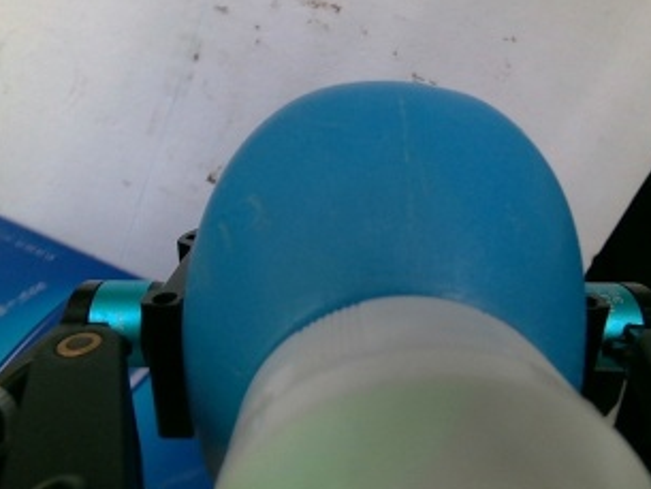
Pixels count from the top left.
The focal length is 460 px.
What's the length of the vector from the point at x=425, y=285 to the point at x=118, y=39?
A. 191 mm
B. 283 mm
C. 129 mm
B.
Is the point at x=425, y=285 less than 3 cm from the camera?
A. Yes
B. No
B.
